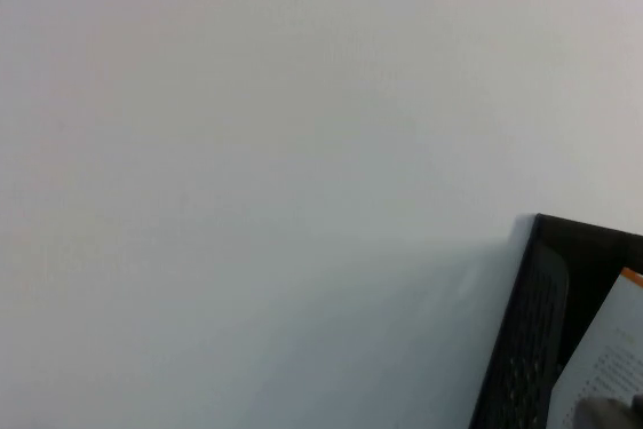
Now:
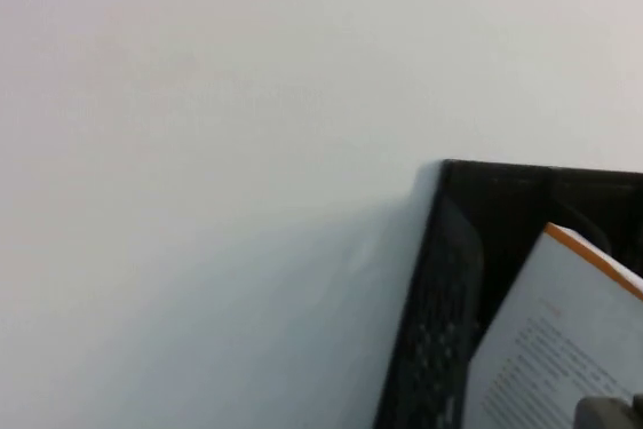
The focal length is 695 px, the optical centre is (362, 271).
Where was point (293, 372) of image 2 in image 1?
[400, 385]
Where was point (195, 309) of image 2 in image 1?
[333, 314]
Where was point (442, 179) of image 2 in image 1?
[534, 229]
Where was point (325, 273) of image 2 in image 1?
[437, 299]
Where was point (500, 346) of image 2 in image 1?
[580, 370]
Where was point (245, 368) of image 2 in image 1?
[362, 374]
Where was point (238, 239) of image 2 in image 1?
[375, 260]
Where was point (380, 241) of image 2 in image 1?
[484, 278]
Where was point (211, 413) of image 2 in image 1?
[329, 411]
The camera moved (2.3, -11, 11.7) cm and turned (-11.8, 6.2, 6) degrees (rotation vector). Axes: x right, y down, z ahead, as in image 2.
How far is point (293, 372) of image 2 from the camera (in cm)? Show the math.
Match in image 1: (400, 385)
Lens distortion: small
With the camera's turn undone = (400, 385) rotated by (11.8, -6.2, -6) degrees = (329, 240)
Disparity in y = 240 - 372 = -132 px
Pixels from centre = 240 - 271 = -31 px
Depth = (focal length * move down - pixels from centre * move ahead) / disparity = (695 * (-11) - (-31) * 11.7) / (-132) = (-7645 - (-362.7)) / (-132) = -7282.3 / (-132) = 55.2 cm
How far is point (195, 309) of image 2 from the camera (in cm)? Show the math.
Match in image 1: (333, 314)
Lens distortion: small
With the camera's turn undone = (333, 314) rotated by (11.8, -6.2, -6) degrees = (254, 177)
Disparity in y = 177 - 309 = -132 px
Pixels from centre = 177 - 271 = -94 px
Depth = (focal length * move down - pixels from centre * move ahead) / disparity = (695 * (-11) - (-94) * 11.7) / (-132) = (-7645 - (-1099.8)) / (-132) = -6545.2 / (-132) = 49.6 cm
